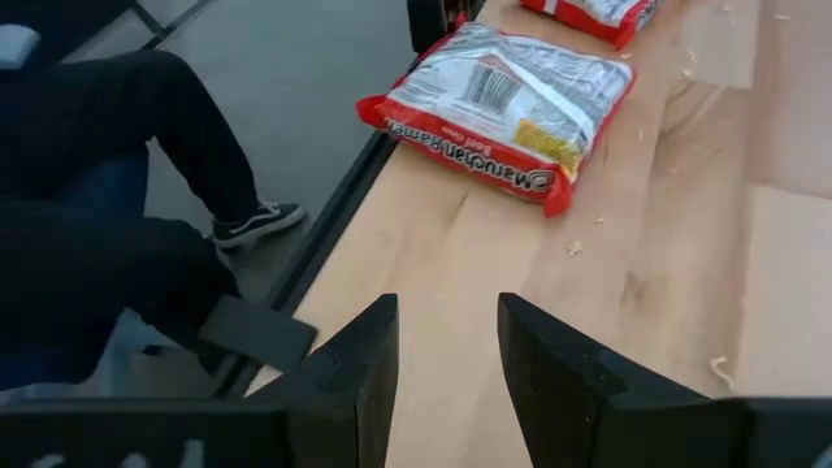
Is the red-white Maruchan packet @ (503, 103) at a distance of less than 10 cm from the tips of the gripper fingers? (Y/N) N
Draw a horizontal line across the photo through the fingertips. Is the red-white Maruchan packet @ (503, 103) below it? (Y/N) N
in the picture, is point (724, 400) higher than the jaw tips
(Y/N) N
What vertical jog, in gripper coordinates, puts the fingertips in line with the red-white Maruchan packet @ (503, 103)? up 4.3 cm
